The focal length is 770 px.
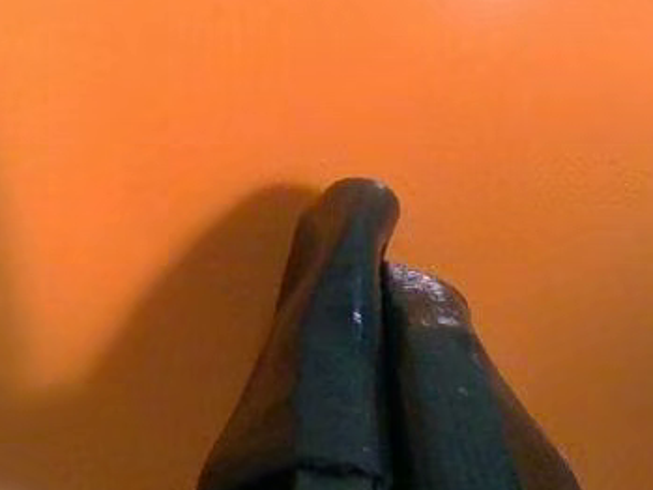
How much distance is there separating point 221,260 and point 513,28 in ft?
0.208

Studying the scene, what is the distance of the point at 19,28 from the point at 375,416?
85mm

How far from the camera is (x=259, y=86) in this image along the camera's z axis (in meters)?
0.118

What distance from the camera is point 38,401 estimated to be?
3.57 inches

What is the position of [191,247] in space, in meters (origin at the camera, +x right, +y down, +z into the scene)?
(-0.019, 0.000, 0.106)

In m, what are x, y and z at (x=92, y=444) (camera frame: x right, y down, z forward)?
(-0.028, 0.024, 0.089)

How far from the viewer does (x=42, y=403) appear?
3.57 inches

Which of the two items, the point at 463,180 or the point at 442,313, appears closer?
the point at 442,313

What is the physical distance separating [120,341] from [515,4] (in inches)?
3.36

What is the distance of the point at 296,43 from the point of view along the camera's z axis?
0.401ft

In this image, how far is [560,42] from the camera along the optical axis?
126 mm

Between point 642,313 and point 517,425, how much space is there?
0.048 meters

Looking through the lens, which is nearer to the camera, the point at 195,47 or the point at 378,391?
the point at 378,391

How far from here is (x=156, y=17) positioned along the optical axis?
4.73 inches

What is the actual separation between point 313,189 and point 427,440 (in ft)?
0.179

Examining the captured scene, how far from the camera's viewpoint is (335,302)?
75 millimetres

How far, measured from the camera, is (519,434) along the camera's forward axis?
0.067m

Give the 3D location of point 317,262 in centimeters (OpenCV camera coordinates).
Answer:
(-0.1, 0.2, 8.1)

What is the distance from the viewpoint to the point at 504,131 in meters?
0.118

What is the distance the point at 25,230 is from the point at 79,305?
14 millimetres

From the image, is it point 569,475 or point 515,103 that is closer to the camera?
point 569,475
